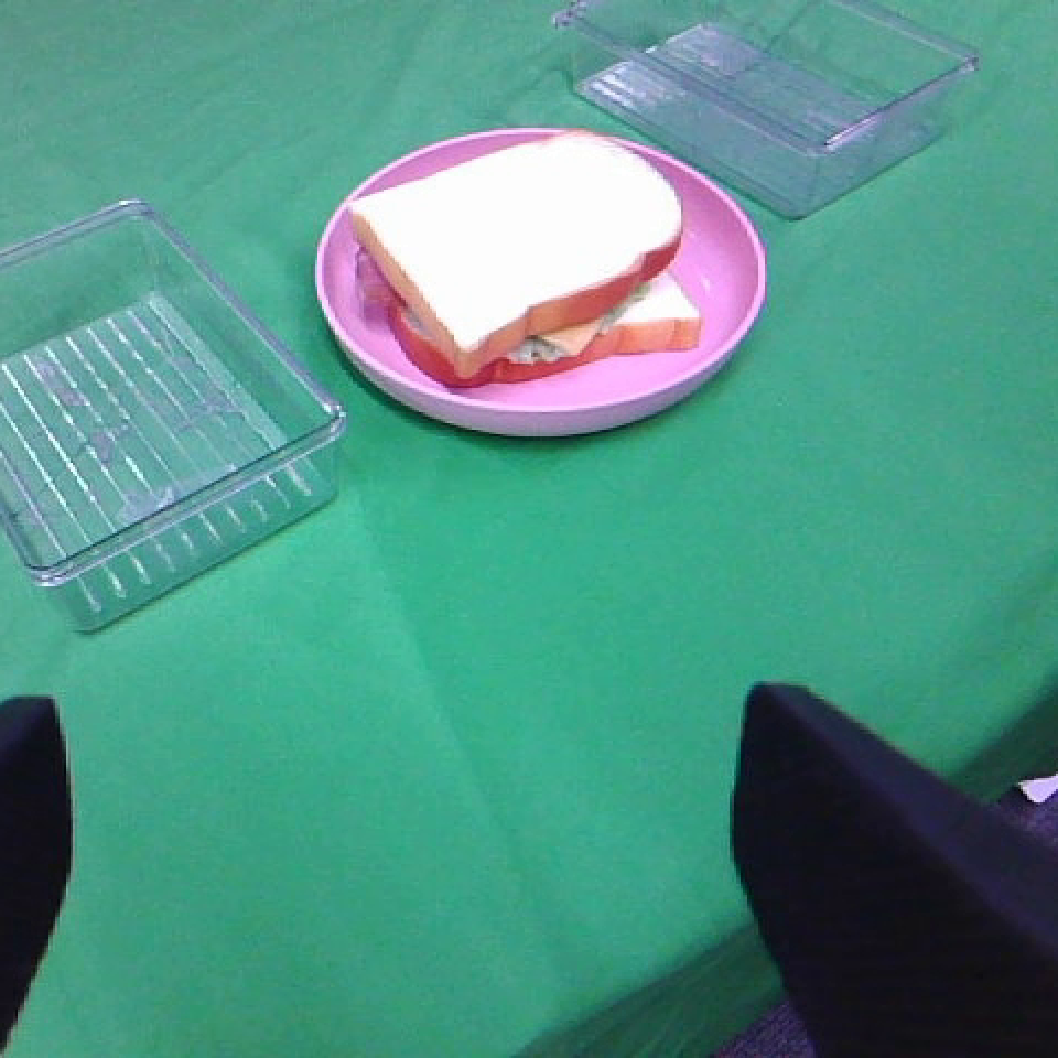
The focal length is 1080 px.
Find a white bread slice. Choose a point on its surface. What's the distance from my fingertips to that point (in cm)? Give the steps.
Where the fingertips would meet: at (395, 766), depth ≈ 12.1 cm
White bread slice: at (521, 241), depth ≈ 48.7 cm
Forward = object depth - fingertip depth = 48.7 - 12.1 = 36.6 cm
Right of the fingertips ≈ 5.6 cm
Down from the fingertips ≈ -13.9 cm
Straight-line distance = √(forward² + right² + down²) = √(36.6² + 5.6² + (-13.9)²) = 39.5 cm
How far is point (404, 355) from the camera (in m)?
0.51
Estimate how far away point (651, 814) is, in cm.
37.0
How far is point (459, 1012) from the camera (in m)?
0.33
